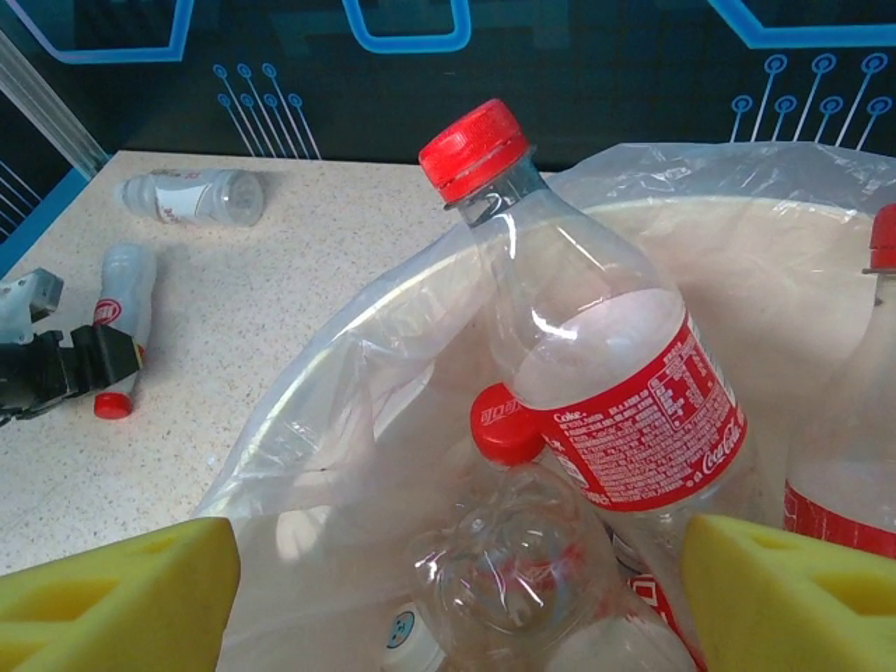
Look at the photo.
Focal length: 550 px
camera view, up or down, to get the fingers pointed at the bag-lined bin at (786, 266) Up
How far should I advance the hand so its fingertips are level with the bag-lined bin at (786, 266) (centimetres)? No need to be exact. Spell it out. Eleven centimetres
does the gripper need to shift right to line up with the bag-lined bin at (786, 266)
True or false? True
